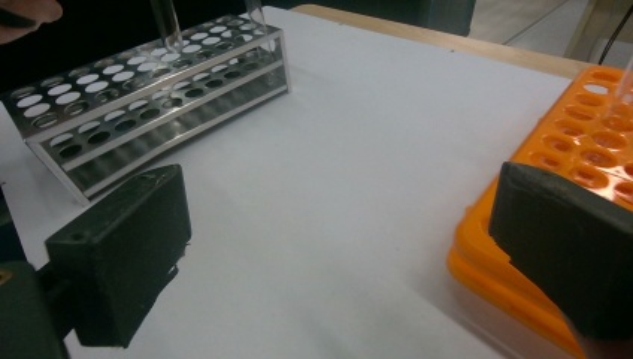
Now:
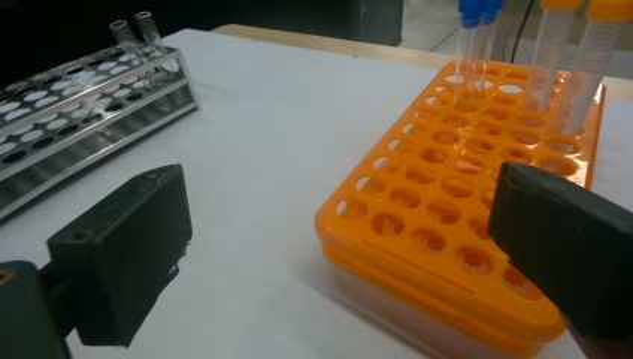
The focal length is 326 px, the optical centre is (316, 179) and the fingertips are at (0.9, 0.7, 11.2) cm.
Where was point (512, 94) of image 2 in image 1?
out of view
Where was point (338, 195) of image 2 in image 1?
[481, 207]
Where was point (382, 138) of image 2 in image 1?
[519, 149]
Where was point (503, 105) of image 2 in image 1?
out of view
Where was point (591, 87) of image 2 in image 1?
out of view
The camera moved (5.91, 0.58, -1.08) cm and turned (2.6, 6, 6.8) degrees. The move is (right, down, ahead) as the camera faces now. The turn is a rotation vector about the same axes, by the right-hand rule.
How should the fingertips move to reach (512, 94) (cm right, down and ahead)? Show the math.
Same point in image 1: out of view, so can't triangulate
Estimated depth ≈ 25.7 cm
Right of the camera ≈ 15.7 cm
Down from the camera ≈ -6.7 cm
From the fingertips = (right, down, depth) - fingertips = (15.7, -6.7, 25.7) - (0.9, 0.7, 11.2) = (14.8, -7.4, 14.5) cm
Would the fingertips close on that exact spot? no
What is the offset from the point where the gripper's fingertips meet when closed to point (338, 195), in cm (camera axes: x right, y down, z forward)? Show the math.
Same point in image 1: (481, 207)
Lens distortion: small
With the camera's turn undone = (481, 207) rotated by (-2.6, -6, -6.8) degrees = (444, 203)
Parallax in x = 444 - 338 = 106 px
Pixels from centre = 444 - 316 = 128 px
Depth = (focal length · move right - pixels from centre · move ahead) / parallax = (326 · 5.91 - 128 · (-1.08)) / 106 = (1926.66 - (-138.24)) / 106 = 2064.9 / 106 = 19.5 cm
Right of the camera = (x - centre x) · depth / focal length = (338 - 316) · 19.5 / 326 = 1.3 cm
Down from the camera = (y - centre y) · depth / focal length = (195 - 179) · 19.5 / 326 = 1.0 cm
From the fingertips = (right, down, depth) - fingertips = (1.3, 1.0, 19.5) - (0.9, 0.7, 11.2) = (0.4, 0.3, 8.3) cm
Would the fingertips close on that exact spot? no
